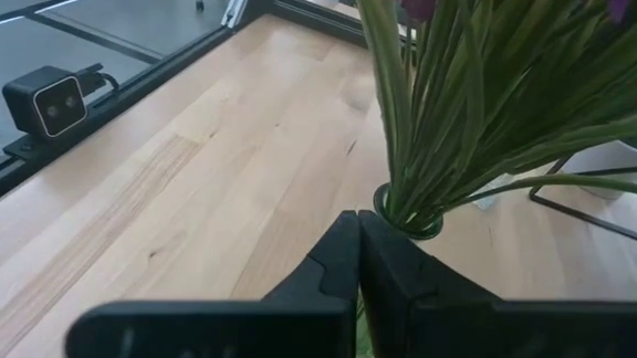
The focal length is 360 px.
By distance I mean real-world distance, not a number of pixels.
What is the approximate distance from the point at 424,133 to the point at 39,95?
300 millimetres

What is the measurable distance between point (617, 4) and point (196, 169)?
1.013ft

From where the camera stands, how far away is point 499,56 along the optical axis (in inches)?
3.84

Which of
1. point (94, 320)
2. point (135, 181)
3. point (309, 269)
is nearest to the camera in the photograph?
point (94, 320)

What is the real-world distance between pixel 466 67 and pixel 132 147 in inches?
12.29

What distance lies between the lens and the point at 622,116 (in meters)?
0.102

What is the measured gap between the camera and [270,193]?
32.8cm

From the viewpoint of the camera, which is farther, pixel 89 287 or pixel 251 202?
pixel 251 202

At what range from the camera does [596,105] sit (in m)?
0.101

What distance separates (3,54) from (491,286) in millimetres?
2172

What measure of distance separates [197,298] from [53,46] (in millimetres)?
2083

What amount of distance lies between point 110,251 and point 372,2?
247mm

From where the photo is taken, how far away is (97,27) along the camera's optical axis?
1.961 m

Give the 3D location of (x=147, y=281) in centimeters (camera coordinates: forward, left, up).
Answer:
(24.7, 11.7, -7.0)

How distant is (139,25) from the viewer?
6.769 ft

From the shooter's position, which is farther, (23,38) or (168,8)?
(168,8)

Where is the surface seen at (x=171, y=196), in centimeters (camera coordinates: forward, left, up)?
(30.1, 12.3, -1.4)

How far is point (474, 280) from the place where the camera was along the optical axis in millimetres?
312

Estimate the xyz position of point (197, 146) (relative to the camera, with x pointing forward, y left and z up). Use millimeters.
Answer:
(349, 118, 32)

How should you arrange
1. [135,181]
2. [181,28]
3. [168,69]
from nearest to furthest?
[135,181]
[168,69]
[181,28]

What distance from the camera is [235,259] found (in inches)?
10.78

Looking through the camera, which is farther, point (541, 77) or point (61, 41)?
point (61, 41)

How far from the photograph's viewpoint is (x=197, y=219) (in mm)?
290
